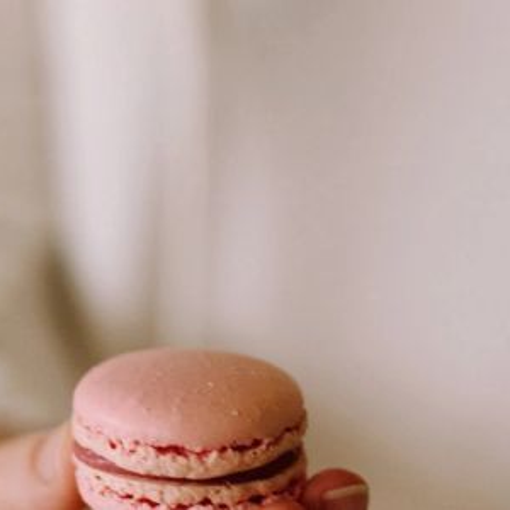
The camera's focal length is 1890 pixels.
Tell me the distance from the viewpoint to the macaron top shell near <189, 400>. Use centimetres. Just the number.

36.2

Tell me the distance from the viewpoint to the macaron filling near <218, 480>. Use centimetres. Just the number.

35.8

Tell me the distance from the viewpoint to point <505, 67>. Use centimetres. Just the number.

48.4

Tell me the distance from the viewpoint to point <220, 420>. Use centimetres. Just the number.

35.8

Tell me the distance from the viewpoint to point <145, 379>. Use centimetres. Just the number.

37.2

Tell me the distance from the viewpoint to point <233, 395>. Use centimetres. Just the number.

36.4

